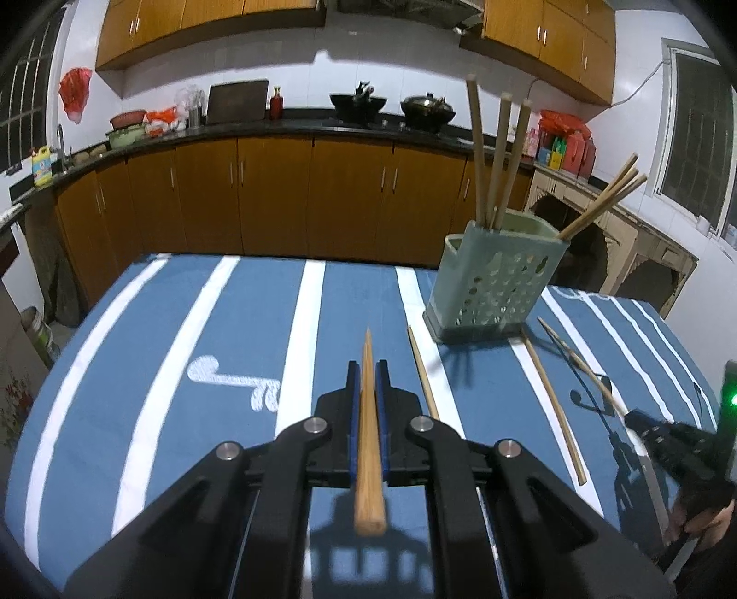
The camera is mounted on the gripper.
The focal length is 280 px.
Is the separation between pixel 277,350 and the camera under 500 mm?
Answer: yes
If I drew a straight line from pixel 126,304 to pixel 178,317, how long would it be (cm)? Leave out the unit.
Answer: 10
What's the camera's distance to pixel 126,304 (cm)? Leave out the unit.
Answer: 28
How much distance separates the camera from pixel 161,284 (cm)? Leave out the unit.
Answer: 33
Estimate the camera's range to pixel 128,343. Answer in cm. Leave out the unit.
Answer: 24
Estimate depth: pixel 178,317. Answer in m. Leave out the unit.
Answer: 0.29
